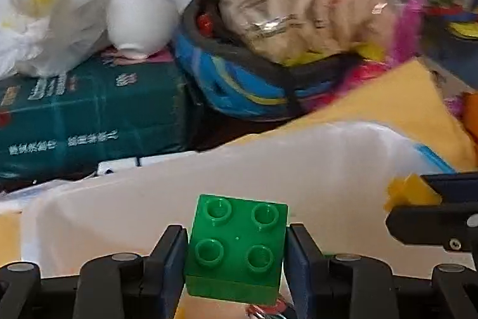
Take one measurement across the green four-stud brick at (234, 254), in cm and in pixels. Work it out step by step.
Physical span ≈ 3.1 cm
Opposite edges: (229, 301), (242, 198)
Span in pixels = √((242 - 229)² + (301 - 198)²) = 104 px
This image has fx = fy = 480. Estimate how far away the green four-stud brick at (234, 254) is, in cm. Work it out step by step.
Distance from the camera = focal length · physical span / span in pixels = 480 · 3.1 / 104 = 14.3 cm
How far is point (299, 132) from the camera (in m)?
0.32
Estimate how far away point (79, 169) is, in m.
0.52
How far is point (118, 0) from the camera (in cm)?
53.5
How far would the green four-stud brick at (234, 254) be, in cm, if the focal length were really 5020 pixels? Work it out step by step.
Distance from the camera = focal length · physical span / span in pixels = 5020 · 3.1 / 104 = 149.6 cm
